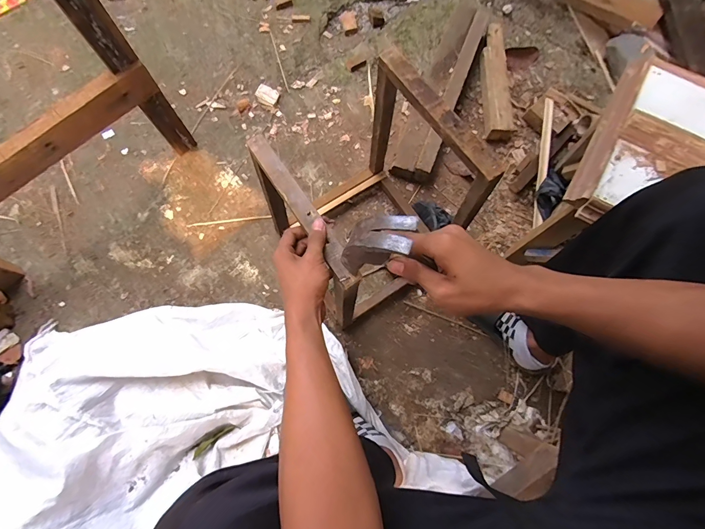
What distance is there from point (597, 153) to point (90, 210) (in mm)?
1097

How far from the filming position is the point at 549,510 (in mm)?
379

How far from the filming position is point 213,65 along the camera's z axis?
3.234ft

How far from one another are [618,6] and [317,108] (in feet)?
2.817

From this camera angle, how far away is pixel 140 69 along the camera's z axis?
0.677 m

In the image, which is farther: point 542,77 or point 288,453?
point 542,77

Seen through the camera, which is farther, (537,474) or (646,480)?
(537,474)

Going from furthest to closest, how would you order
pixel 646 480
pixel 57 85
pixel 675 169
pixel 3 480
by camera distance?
pixel 57 85
pixel 675 169
pixel 3 480
pixel 646 480

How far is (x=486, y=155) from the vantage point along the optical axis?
0.490 metres

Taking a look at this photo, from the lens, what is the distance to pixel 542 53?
39.06 inches

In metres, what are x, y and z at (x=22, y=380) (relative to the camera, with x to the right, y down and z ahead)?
(-0.688, 0.241, 0.704)

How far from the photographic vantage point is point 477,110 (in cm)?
95.5

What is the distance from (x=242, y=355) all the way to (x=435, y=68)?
0.886m

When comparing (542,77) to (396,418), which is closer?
(396,418)

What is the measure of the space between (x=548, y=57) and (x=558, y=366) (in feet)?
2.736

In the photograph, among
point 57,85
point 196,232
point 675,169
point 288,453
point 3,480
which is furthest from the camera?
point 57,85

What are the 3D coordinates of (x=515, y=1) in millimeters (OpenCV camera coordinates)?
(478, -772, 1061)

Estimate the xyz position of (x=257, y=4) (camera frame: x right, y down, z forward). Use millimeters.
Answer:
(-285, -774, 1047)

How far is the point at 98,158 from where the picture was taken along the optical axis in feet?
3.001

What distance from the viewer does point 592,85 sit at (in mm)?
1000

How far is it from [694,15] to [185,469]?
5.233ft

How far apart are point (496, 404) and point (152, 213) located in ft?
3.029

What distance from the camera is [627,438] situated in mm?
399
